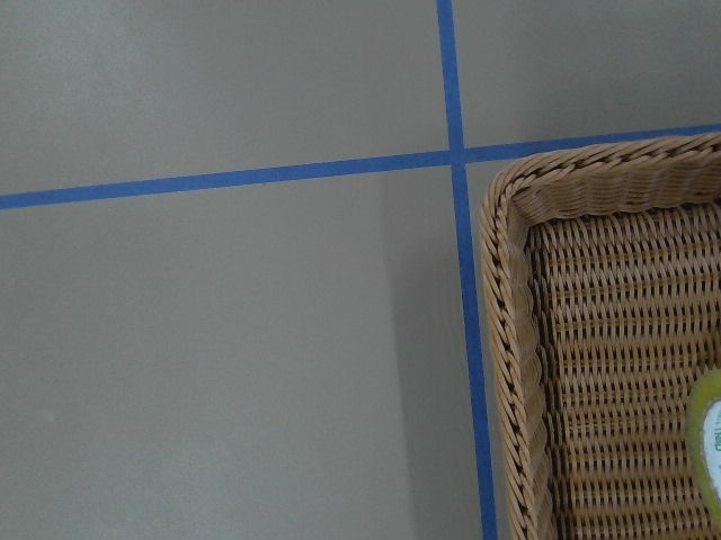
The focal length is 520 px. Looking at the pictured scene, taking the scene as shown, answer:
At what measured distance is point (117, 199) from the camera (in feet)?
1.218

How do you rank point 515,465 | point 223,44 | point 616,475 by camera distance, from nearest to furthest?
point 515,465, point 616,475, point 223,44

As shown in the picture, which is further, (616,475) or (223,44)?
(223,44)

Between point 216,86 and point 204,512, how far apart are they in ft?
0.988

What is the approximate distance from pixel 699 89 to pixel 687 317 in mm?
152

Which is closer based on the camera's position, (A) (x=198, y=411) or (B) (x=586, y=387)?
(B) (x=586, y=387)

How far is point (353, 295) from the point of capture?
0.362 meters

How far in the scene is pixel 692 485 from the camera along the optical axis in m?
0.329

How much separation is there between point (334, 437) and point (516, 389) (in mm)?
137

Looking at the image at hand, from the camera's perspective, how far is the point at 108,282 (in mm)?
372

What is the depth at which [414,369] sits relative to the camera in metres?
0.360

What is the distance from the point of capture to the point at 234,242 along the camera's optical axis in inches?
14.43

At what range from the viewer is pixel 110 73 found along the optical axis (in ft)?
1.214

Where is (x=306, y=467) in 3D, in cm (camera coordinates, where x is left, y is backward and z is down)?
(3.7, -36.5, 13.7)

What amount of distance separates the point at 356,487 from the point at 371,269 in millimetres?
152

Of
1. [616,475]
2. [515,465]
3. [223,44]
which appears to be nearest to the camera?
[515,465]

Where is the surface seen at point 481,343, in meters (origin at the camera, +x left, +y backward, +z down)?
(-0.082, -0.357, 0.049)

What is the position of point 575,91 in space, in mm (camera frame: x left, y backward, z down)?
(-144, -351, -121)

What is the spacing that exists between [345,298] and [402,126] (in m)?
0.125

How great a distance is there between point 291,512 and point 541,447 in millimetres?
177

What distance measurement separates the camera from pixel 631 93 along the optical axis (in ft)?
1.143

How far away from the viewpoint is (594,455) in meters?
0.336
